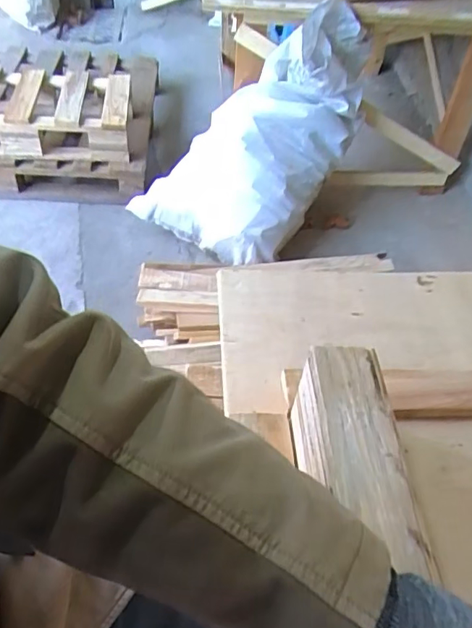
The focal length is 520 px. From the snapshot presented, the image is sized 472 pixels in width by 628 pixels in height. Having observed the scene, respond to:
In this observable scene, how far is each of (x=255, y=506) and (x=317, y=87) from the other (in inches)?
59.38

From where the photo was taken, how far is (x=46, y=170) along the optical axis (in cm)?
160.7

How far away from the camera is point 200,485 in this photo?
24.7cm

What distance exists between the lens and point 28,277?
27.9 centimetres

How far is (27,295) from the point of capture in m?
0.275

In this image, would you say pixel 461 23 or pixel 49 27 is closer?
pixel 461 23

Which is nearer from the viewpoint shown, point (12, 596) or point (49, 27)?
point (12, 596)

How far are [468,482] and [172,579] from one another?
351 mm

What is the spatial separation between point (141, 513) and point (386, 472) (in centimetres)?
19.5

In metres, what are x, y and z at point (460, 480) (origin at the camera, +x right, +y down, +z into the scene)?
(0.217, 0.161, 0.494)

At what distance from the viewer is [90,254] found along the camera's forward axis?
1748mm

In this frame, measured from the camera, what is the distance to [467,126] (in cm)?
187.9

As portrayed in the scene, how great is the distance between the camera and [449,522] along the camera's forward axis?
1.539 ft

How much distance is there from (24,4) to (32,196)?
3.982 ft

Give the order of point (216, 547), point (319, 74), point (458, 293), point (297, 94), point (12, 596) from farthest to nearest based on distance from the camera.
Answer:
point (297, 94) → point (319, 74) → point (458, 293) → point (12, 596) → point (216, 547)

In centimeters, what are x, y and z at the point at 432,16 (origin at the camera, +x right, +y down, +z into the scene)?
(64.7, -97.9, 171.4)

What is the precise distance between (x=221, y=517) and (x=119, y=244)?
1.549 m

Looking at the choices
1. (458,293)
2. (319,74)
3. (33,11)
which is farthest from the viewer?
(33,11)

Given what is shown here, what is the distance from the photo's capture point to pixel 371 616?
8.88 inches

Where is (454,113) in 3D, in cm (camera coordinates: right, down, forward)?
(76.4, -70.1, 181.5)

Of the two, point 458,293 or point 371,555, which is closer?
point 371,555

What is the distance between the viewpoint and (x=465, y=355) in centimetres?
60.6

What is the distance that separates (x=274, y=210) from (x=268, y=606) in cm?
134.9
